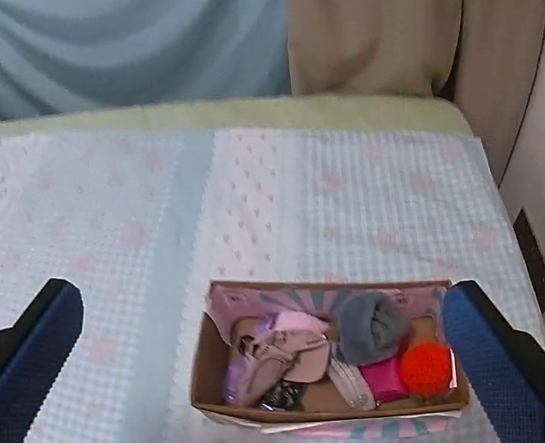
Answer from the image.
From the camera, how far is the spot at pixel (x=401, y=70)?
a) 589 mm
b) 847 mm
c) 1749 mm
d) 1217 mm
b)
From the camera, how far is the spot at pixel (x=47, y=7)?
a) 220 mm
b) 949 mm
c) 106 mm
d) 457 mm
b)
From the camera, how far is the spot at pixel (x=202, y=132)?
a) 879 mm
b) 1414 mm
a)
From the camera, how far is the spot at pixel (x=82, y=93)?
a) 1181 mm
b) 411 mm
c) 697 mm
a)
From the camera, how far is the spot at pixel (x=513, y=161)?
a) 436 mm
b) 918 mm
b)
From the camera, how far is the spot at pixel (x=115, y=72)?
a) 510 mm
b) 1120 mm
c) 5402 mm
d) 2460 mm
b)
